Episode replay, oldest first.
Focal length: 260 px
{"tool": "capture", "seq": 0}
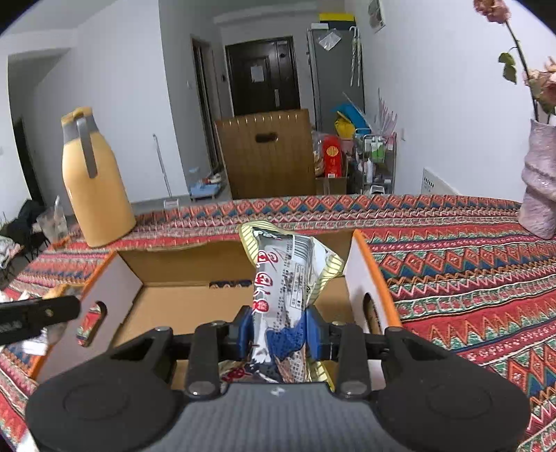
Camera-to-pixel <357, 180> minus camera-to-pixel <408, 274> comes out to 1549 mm.
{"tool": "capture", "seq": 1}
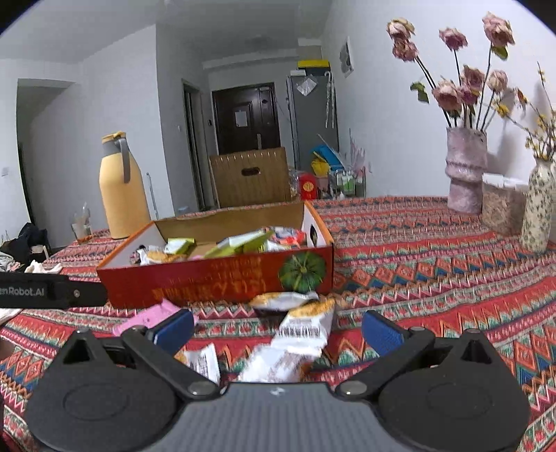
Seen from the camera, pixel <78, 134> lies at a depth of 2318 mm.
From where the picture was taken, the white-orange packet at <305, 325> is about 235 mm away.
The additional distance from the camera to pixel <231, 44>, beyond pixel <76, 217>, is 2505 mm.
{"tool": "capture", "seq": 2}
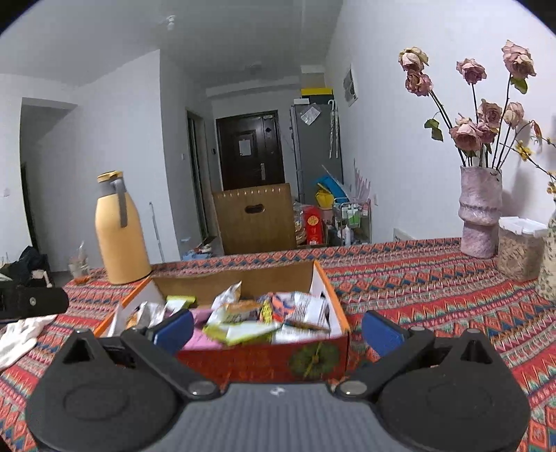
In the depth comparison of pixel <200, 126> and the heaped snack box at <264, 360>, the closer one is the heaped snack box at <264, 360>.
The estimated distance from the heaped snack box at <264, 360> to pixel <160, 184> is 2833 mm.
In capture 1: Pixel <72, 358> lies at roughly 60 mm from the camera.
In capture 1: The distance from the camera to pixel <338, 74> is 2251 mm.
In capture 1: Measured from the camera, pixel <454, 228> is 486 mm away.
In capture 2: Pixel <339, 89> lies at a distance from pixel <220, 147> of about 2820 mm.
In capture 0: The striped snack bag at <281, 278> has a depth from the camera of 136 mm.
